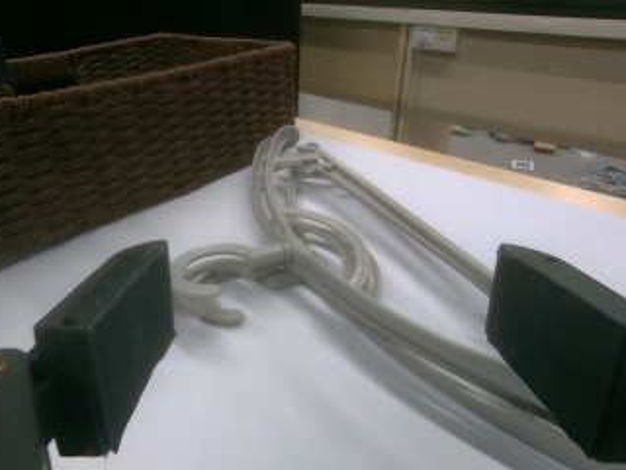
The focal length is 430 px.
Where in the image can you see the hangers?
[337, 255]

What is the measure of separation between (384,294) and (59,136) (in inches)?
10.99

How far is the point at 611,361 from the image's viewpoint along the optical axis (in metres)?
0.072

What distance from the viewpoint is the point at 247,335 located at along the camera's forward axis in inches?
10.58

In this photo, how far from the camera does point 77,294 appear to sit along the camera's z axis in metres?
0.071

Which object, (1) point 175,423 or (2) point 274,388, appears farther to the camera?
(2) point 274,388

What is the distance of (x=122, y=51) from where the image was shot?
591 millimetres

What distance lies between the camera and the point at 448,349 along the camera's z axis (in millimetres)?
228

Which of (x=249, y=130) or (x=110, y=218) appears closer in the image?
(x=110, y=218)

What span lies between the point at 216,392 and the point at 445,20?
1671 millimetres

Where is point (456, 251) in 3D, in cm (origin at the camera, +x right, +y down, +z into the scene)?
(10.6, 1.2, 32.1)

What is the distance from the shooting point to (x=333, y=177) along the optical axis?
44.2 cm

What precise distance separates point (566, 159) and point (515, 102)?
0.879 m

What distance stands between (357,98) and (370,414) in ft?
6.152

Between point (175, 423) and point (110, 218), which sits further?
point (110, 218)

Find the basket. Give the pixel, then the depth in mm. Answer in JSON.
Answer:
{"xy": [102, 147], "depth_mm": 355}

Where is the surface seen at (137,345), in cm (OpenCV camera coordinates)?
(-3.3, 2.1, 7.8)

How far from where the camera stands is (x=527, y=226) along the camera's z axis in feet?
1.274

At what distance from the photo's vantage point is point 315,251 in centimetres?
34.4
